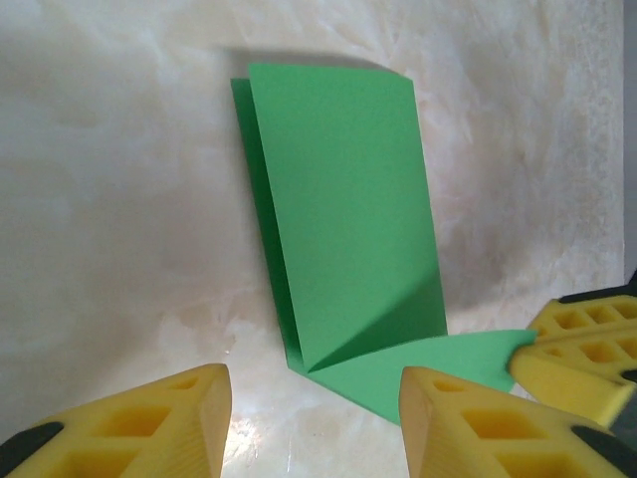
Prompt: Distance of pixel (438, 116) from the lens? Tell me briefly.
Response: About 20.8 centimetres from the camera.

Prompt: In the actual world, pixel (606, 62) is how far from pixel (59, 166)? Answer in a sentence.
Response: It's about 61.0 centimetres.

Prompt: Which is the closer of the two, pixel (616, 312) or pixel (596, 177)? Answer in a sentence.
Response: That would be pixel (616, 312).

